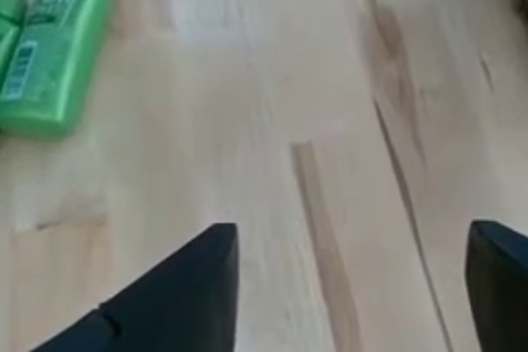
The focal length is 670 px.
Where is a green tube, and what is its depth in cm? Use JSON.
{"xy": [68, 23], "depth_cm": 31.8}
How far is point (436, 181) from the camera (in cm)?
29.7
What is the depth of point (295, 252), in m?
0.288
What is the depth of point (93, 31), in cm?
32.6
